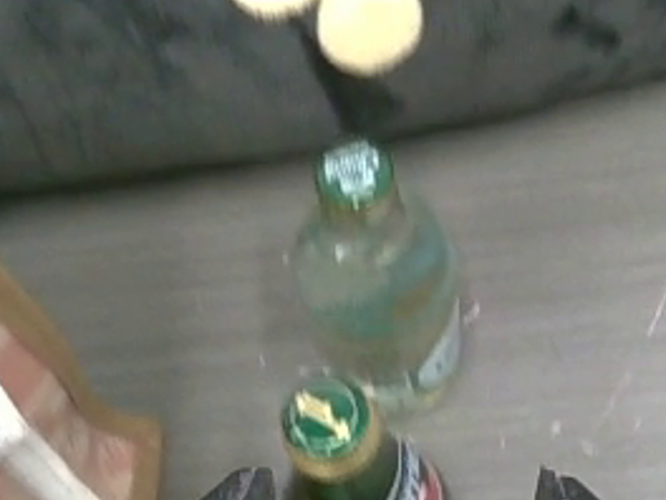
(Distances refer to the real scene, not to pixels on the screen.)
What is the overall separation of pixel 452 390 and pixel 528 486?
0.060 metres

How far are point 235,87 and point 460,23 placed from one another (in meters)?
0.096

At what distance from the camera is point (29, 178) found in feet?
1.619

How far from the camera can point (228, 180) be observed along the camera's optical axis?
551 millimetres

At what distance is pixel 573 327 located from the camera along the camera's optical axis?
1.579 ft

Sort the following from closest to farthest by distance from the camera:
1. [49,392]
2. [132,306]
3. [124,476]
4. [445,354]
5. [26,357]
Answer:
1. [26,357]
2. [49,392]
3. [445,354]
4. [124,476]
5. [132,306]

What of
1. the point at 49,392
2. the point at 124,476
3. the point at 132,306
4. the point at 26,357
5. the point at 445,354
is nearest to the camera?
the point at 26,357

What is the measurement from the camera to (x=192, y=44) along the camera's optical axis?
1.349 ft

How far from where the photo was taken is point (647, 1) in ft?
1.413

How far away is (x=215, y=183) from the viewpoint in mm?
552

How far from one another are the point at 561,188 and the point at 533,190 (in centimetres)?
1.5

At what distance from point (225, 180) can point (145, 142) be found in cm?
9.4

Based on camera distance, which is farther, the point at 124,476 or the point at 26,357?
the point at 124,476

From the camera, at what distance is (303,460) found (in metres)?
0.281

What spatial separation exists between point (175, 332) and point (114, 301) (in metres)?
0.038

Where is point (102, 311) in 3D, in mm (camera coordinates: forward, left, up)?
(522, 118, -33)

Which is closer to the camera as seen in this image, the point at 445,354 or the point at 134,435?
the point at 445,354

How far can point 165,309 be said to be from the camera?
0.518 metres

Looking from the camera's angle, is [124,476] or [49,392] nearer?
[49,392]

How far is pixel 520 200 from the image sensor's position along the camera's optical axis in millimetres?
521

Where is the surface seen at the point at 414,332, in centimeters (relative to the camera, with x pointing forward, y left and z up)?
(38.7, -3.3, -3.3)

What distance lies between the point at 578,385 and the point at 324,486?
20.5 cm

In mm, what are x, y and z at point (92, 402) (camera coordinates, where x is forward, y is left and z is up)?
(455, 109, -70)
